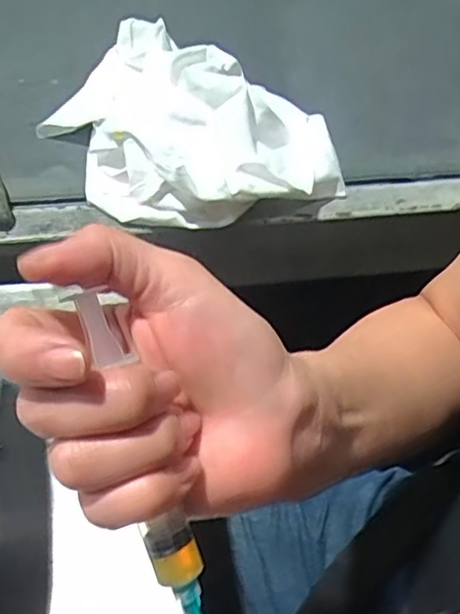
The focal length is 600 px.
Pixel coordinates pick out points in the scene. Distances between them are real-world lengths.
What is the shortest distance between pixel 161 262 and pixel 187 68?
405 mm

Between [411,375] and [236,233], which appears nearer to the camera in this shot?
[411,375]

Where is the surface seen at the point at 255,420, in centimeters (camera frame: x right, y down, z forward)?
(0.9, 3.9, 20.3)

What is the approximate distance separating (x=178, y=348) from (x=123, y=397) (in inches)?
1.26

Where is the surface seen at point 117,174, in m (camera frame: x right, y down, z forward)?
(-0.097, -0.114, 0.525)

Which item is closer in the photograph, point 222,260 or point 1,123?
point 222,260

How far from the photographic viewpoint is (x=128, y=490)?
0.590ft

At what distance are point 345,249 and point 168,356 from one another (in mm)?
382

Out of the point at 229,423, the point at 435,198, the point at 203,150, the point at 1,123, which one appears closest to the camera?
the point at 229,423

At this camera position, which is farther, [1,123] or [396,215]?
[1,123]

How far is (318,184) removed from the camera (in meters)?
0.527

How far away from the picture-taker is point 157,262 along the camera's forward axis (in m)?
0.205

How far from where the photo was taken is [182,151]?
0.487m

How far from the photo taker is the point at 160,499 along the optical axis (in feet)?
0.598

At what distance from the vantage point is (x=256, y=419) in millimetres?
203

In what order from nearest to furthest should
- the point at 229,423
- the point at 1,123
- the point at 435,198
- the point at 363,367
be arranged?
the point at 229,423 < the point at 363,367 < the point at 435,198 < the point at 1,123

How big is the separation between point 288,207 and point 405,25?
0.415 meters

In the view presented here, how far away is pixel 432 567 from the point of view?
372 millimetres

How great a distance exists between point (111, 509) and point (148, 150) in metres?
0.366

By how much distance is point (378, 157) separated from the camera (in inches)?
23.51

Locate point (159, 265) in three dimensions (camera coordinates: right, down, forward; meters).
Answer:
(-0.024, -0.014, 0.205)

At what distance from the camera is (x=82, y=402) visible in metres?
0.172

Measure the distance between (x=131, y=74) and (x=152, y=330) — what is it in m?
0.448
